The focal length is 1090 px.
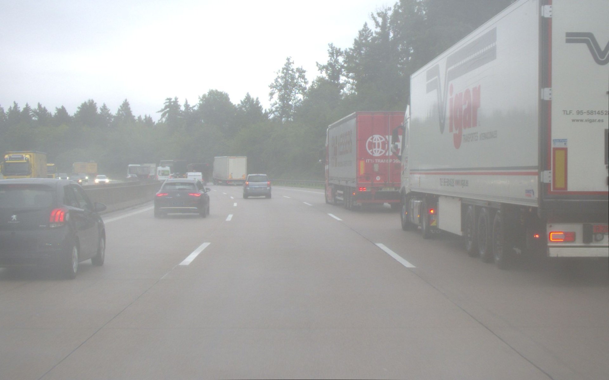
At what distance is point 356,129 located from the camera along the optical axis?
41.4m

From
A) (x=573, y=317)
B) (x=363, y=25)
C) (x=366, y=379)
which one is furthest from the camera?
(x=363, y=25)

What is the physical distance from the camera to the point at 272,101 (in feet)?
136

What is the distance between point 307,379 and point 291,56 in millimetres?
33505

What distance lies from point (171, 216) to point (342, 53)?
9.70m

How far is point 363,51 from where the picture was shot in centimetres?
4110

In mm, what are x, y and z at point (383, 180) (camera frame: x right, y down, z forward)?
(3091, -210, 41197)

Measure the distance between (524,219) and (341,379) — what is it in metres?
6.06

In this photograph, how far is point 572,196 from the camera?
13339mm

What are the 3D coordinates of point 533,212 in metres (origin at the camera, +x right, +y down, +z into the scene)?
(2.88, 0.32, 13.57)

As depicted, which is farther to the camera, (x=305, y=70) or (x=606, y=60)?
(x=305, y=70)

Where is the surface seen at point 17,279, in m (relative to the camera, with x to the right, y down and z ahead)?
(-3.63, 1.18, 13.84)

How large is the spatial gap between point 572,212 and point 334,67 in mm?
28232

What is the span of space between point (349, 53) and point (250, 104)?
13.8 feet

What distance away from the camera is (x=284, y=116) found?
4125cm

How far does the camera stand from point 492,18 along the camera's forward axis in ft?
44.2

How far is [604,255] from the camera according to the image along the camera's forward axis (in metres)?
13.4

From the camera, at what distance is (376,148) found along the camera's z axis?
41.3 metres

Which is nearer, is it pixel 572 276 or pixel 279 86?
pixel 572 276

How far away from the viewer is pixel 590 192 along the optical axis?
13.4 metres

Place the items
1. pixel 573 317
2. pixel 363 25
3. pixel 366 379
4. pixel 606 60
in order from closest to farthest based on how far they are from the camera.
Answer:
pixel 366 379 < pixel 573 317 < pixel 606 60 < pixel 363 25

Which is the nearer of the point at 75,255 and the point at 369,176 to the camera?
the point at 75,255

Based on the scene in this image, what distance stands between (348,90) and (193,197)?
27.2ft
